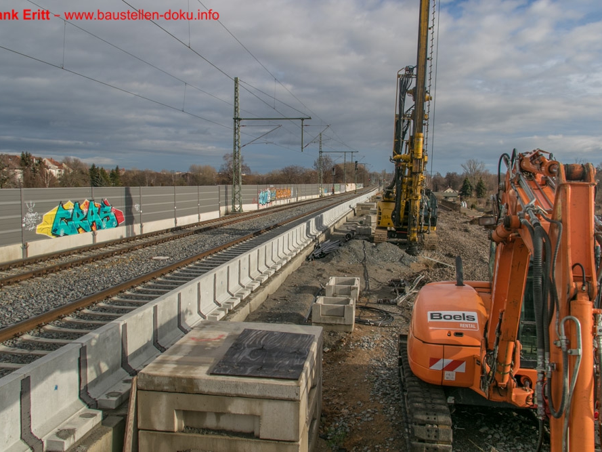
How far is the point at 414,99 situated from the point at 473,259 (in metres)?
7.04

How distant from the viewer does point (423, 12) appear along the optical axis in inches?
699

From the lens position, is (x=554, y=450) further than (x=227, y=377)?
No

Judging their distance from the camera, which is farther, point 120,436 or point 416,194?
point 416,194

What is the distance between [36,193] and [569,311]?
15094 millimetres

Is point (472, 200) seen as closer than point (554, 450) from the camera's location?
No

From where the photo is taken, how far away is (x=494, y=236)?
4451 millimetres

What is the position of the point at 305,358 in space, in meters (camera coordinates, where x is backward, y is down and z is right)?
(-4.33, 1.27, 0.04)

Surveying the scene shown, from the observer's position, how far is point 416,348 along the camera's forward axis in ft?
17.4

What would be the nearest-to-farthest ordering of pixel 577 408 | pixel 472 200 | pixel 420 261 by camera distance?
pixel 577 408
pixel 420 261
pixel 472 200

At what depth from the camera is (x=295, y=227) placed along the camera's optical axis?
674 inches

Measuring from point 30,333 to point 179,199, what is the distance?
17.2 m

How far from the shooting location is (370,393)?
6.52 meters

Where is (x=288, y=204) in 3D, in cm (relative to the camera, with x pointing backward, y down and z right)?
(-4464, -209, -129)

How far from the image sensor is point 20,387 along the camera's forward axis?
140 inches

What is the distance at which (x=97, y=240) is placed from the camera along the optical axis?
654 inches

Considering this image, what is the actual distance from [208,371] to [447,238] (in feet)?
75.4

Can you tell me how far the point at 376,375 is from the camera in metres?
7.11

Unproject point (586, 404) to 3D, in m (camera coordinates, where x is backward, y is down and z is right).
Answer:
(-2.74, 1.07, 1.72)

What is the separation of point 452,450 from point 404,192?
14835 millimetres

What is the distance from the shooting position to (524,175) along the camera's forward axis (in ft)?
13.7

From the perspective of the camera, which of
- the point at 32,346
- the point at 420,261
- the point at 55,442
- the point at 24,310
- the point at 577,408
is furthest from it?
the point at 420,261

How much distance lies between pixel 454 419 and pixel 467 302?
158 cm
